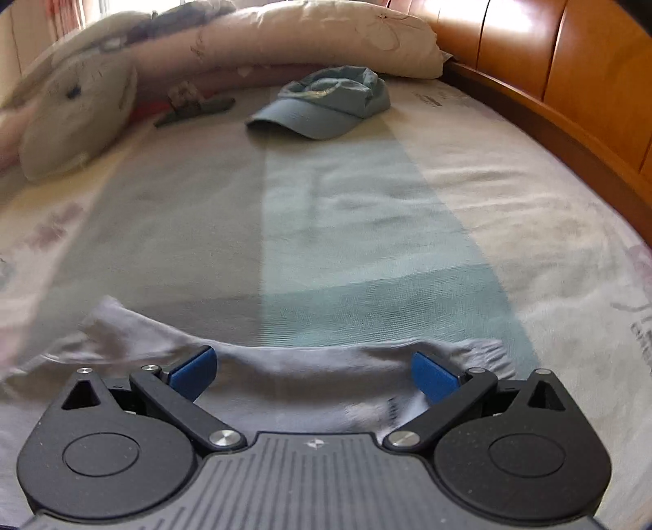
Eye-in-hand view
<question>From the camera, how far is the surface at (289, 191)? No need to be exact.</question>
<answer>0.29 meters</answer>
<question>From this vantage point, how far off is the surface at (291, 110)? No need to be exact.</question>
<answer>0.37 meters</answer>
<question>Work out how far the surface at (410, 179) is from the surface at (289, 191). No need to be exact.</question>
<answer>0.13 meters</answer>
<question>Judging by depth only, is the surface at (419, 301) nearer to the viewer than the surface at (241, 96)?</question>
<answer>yes</answer>
